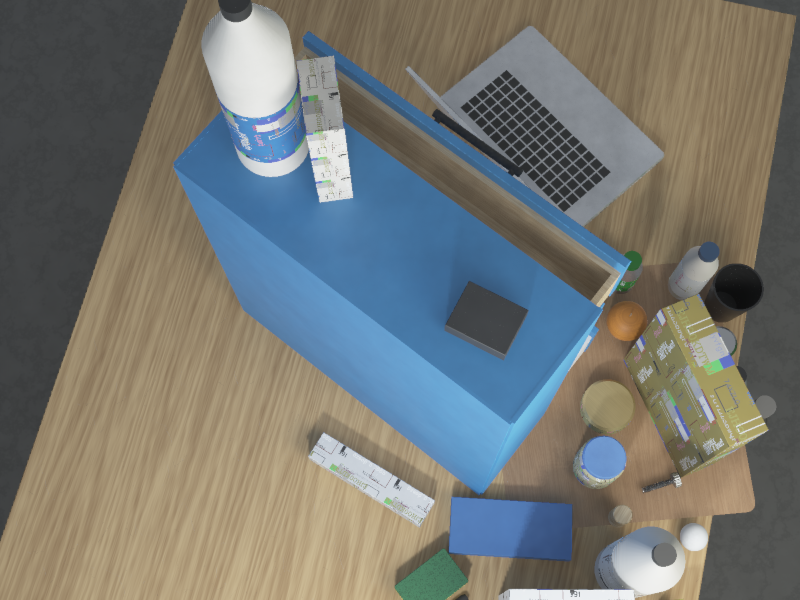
Operator: Identify the one closer to the camera: the ball located at (x=693, y=537) or the point at (x=384, y=67).
Robot: the ball located at (x=693, y=537)
Operator: What is the distance between the point at (x=561, y=95) and the point at (x=499, y=369), measured point to point?
Robot: 0.88 m
Operator: How far from the ball located at (x=693, y=537) is the can located at (x=607, y=406)?
Robot: 0.24 m
